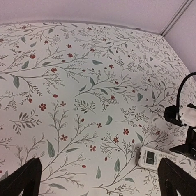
The remote at column 150, row 158 sideways from the fingers: how far? (in m) Positive means right.
=> 0.113
What's the approach-axis offset to the remote at column 150, row 158 from the fingertips? (in m)
=> 0.135
